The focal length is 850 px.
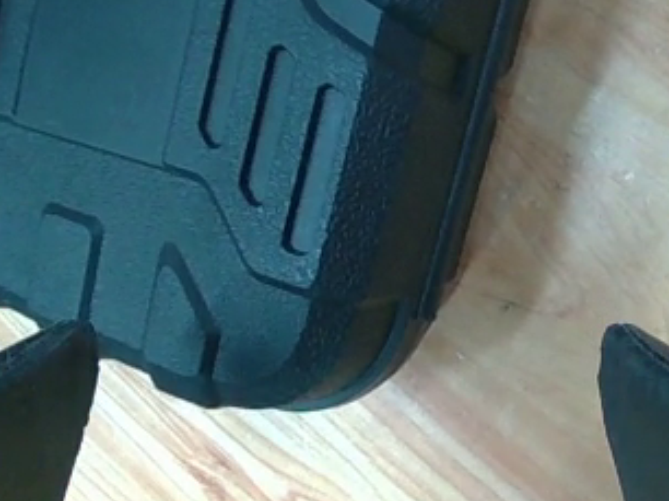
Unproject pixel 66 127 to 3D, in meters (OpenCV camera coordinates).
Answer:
(-0.057, -0.026, 0.183)

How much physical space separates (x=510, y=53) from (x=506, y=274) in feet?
0.18

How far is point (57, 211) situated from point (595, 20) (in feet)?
0.43

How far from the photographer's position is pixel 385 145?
0.516 ft

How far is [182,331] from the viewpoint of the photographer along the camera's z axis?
171mm

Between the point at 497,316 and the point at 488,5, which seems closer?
the point at 488,5

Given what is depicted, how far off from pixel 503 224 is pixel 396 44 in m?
0.07

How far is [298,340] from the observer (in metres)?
0.16

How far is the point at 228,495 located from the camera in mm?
250

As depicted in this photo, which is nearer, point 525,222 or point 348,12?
point 348,12

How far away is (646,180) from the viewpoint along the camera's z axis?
0.636 ft

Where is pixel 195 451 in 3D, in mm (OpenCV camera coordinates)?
(-41, 59, 254)

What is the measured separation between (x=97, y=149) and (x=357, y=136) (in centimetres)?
5.9

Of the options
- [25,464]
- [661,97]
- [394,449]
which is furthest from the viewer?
[394,449]

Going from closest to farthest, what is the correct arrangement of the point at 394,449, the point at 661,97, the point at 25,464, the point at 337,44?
the point at 25,464 → the point at 337,44 → the point at 661,97 → the point at 394,449

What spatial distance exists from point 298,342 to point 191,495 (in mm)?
114

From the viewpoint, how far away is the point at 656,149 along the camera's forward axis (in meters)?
0.19

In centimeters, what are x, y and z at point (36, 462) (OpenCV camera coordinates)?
(-4.4, 3.1, 12.9)

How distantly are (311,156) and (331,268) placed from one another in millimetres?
21

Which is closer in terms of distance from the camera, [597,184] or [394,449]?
[597,184]

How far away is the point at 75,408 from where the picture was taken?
145 mm

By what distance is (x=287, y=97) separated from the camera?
0.522ft

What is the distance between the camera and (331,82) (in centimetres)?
15.5
